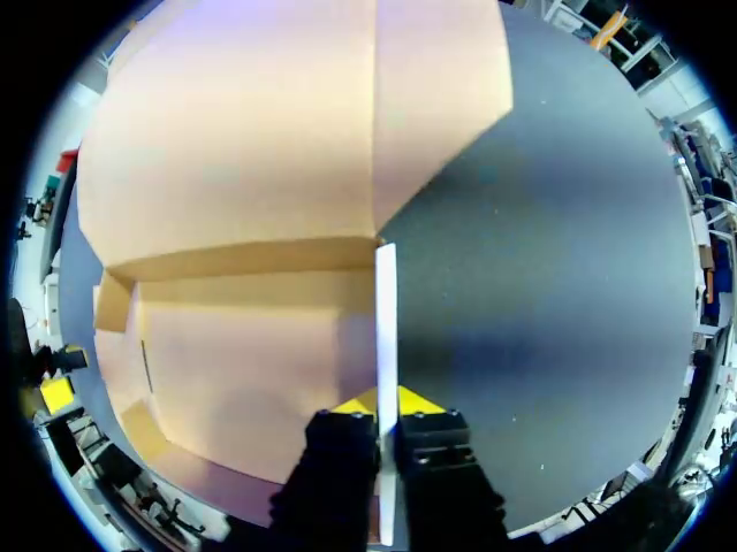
Find the distance between the point at (x=532, y=168) and the camera.
0.116 metres
The point at (x=510, y=152) — depth?
0.116 metres
How far off is the point at (x=465, y=223) from whoever took this picture?
0.116 metres
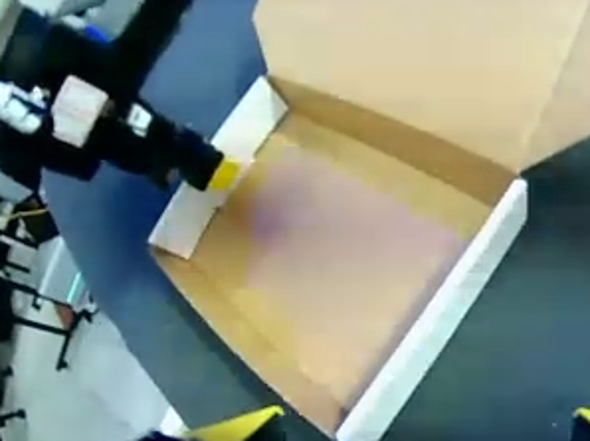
Find the distance between the point at (x=167, y=224) and the camera.
0.292 metres
The point at (x=394, y=145) — depth?
0.234 metres
How far off is the point at (x=462, y=382) from whoever took this picture?
0.180 metres
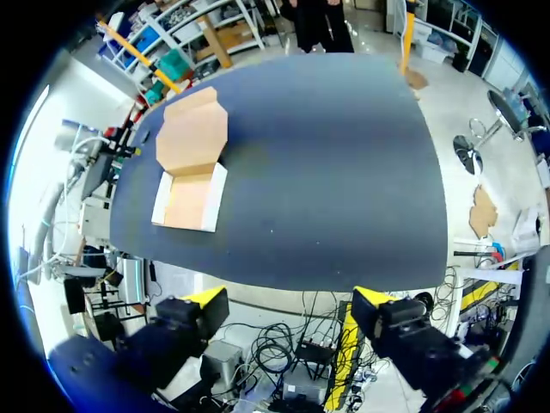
Find the distance between the point at (x=424, y=265) and the camera.
0.253 metres
The point at (x=258, y=265) — depth?
0.328 metres
How far off is the point at (x=350, y=334) from whoever took this picture?
0.858 metres
